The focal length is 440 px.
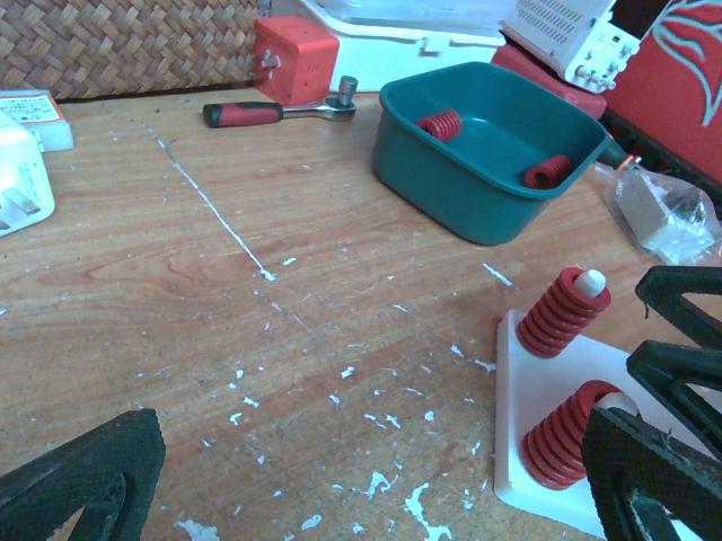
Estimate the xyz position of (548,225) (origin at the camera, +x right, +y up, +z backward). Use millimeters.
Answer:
(167, 46, -406)

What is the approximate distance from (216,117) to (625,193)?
40.7 cm

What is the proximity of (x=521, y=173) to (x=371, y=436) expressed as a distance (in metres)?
0.345

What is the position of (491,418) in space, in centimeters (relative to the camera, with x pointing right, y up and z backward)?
(6.8, -7.9, -24.4)

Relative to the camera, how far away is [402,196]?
363 millimetres

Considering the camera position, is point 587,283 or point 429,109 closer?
point 587,283

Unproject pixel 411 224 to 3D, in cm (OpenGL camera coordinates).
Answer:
(3.3, 4.0, -34.6)

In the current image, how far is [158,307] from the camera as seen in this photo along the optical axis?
23.2cm

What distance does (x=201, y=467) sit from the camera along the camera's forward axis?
0.185 metres

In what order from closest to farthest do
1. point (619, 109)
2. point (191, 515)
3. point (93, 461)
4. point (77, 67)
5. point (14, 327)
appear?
point (93, 461)
point (191, 515)
point (14, 327)
point (77, 67)
point (619, 109)

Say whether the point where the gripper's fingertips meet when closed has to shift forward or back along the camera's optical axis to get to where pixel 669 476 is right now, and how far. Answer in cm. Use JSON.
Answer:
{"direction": "back", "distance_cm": 2.7}

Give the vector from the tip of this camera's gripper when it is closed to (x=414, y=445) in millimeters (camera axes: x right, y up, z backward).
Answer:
(22, -51, -124)

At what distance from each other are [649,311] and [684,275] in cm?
22.7

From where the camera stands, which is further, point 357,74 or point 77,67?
point 357,74

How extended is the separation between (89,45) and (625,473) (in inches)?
14.99

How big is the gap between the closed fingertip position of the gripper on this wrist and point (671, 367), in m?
0.107

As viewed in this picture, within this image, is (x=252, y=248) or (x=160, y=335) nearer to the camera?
(x=160, y=335)

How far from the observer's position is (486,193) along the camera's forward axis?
1.018ft

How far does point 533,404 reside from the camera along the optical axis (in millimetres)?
239

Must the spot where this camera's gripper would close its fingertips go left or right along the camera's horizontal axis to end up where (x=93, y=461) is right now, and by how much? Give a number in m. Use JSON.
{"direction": "left", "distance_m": 0.047}

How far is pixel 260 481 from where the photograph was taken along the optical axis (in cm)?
18.8

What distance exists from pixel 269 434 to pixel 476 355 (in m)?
0.135

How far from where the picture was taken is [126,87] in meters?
0.334

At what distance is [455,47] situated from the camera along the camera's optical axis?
50.2 cm

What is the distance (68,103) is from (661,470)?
40.7 cm

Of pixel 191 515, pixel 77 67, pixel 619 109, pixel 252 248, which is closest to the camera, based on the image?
pixel 191 515

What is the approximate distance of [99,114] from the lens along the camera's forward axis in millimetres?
328
